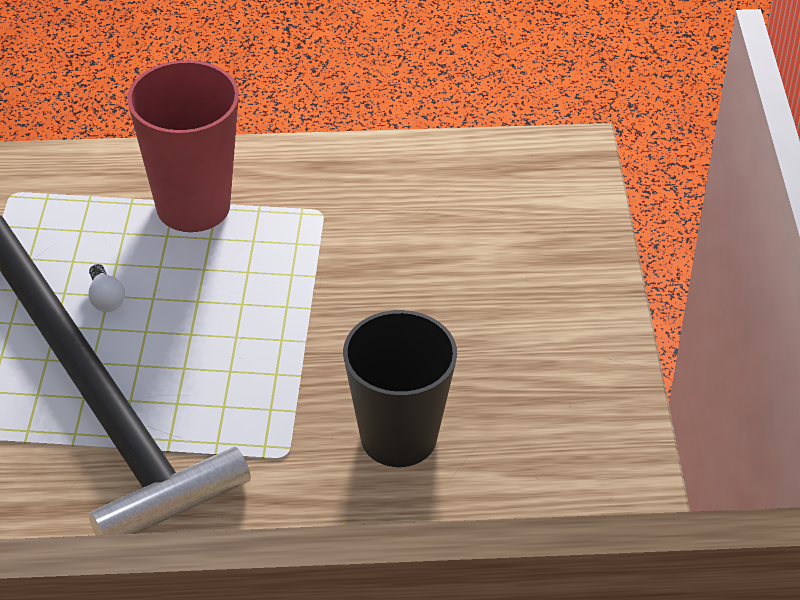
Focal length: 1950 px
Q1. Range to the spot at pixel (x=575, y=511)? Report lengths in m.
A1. 1.34

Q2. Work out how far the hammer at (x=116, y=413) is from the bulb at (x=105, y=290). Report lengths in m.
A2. 0.12

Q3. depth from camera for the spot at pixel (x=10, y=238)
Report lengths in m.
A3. 1.48

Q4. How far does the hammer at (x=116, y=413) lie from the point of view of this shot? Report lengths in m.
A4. 1.36

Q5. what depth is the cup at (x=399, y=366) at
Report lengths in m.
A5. 1.38

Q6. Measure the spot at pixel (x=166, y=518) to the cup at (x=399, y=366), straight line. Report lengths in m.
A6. 0.20

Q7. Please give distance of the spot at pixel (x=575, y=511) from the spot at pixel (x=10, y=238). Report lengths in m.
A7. 0.48

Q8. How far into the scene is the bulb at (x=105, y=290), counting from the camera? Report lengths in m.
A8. 1.45

